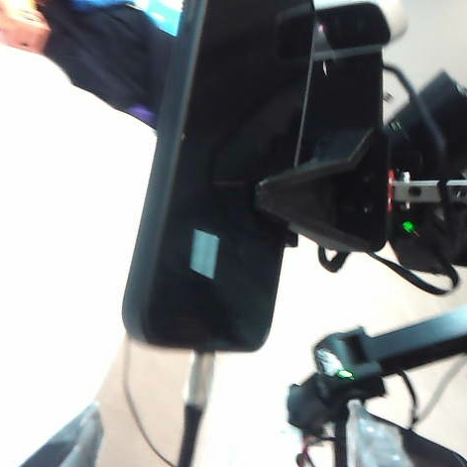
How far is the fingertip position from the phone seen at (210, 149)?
94 millimeters
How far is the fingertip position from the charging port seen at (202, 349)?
70 millimeters
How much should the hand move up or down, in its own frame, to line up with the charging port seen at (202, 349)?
35 millimeters down
